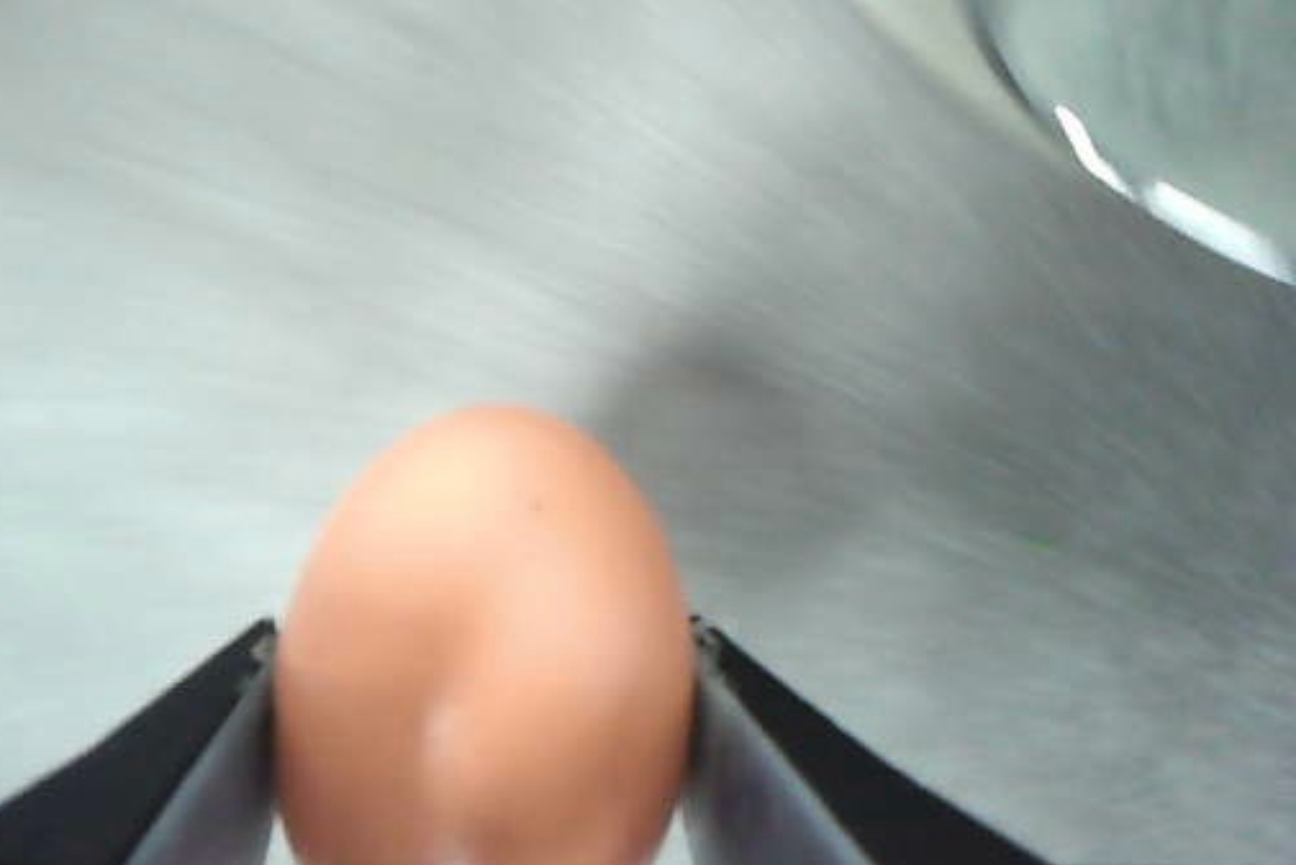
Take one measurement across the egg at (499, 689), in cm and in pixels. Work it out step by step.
Physical size ~ 4.1 cm
Edge pixels: (273, 697), (693, 683)
Size in the image = sqrt((693 - 273)**2 + (697 - 683)**2) = 420 px
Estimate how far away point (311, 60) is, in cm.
20.0
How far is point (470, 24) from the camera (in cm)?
19.5
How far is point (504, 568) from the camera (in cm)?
10.5
